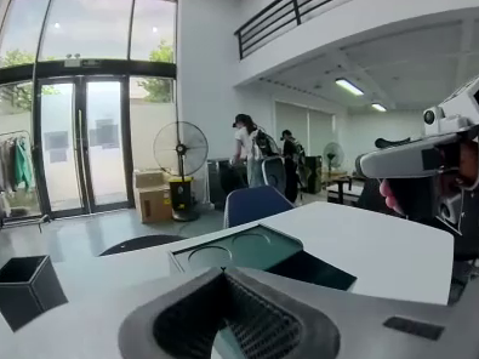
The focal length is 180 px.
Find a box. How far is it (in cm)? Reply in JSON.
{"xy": [152, 201], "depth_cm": 264.9}
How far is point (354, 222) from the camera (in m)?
0.601
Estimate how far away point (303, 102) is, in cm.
508.5
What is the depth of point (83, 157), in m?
2.747
